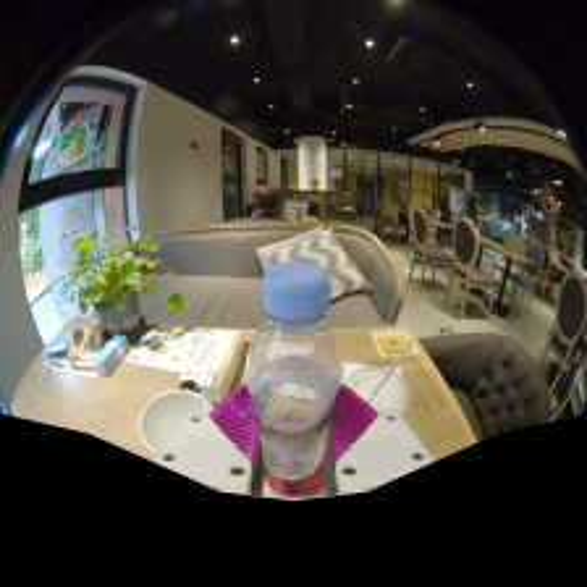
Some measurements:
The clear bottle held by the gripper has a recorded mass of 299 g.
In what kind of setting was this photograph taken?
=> The photograph was taken in an indoor seating area resembling a café or restaurant.
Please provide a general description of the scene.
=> A gripper holds a clear plastic bottle with a blue cap above a wooden table, on which a potted plant, a white bowl and printed papers are placed. Behind the table is a grey sofa with a zigzag-patterned cushion. Further tables and chairs stand in the room beyond, beneath a dark ceiling with small lights.
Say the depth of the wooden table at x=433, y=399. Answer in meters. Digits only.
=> 0.33
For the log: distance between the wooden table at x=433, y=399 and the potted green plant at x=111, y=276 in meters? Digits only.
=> 0.74
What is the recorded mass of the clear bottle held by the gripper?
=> The recorded mass of the bottle is 299 g.
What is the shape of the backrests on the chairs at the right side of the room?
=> Rounded oval
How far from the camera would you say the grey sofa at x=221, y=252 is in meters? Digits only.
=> 1.42
